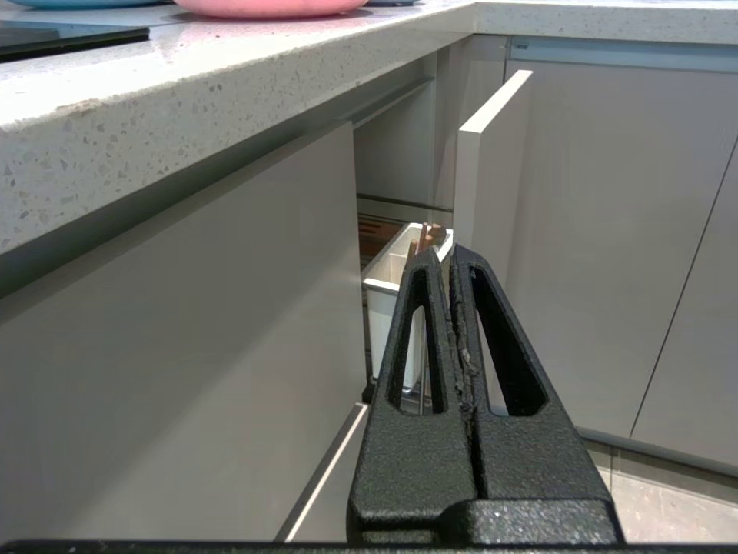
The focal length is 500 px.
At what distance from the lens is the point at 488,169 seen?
47.6cm

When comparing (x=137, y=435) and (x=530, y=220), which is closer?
(x=137, y=435)

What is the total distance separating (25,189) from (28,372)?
0.083 meters

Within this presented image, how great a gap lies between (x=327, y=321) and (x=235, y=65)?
27.2 centimetres

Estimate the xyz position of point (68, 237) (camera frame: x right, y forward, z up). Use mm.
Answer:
(-139, 238, 18)

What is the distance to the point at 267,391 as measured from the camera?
0.404 meters

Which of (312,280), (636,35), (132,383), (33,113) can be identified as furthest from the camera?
(636,35)

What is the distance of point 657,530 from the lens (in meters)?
0.871

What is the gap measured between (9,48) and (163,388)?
0.196 metres

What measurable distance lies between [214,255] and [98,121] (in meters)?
0.122

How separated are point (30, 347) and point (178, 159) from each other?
10.1 centimetres

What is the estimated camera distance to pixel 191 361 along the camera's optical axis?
30.9cm

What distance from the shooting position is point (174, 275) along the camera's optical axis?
0.281 metres

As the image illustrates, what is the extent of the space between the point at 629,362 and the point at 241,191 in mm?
806

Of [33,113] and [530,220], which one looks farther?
[530,220]

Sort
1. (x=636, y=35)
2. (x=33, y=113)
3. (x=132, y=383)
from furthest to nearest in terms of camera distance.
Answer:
(x=636, y=35) → (x=132, y=383) → (x=33, y=113)

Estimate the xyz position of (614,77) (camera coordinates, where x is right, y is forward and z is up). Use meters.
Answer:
(0.331, 0.652, 0.269)

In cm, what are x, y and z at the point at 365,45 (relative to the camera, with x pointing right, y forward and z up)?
(-0.2, 39.2, 18.2)

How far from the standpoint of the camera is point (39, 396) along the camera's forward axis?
221 millimetres

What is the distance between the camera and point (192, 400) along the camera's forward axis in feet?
1.042

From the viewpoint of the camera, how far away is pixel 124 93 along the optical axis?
204 millimetres

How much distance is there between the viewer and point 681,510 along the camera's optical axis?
895 mm

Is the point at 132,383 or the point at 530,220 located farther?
the point at 530,220
